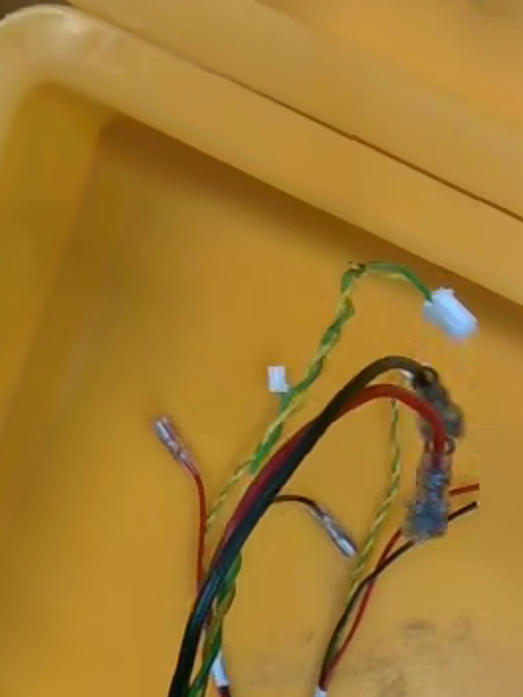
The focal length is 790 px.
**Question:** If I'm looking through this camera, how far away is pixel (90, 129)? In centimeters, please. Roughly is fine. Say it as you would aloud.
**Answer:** twenty-three centimetres

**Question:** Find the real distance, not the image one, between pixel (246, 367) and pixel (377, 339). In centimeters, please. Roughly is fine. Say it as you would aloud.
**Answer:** four centimetres

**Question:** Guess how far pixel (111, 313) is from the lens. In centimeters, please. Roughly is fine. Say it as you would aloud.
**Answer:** twenty-five centimetres

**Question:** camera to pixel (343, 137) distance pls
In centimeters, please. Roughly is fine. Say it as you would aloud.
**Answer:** seventeen centimetres

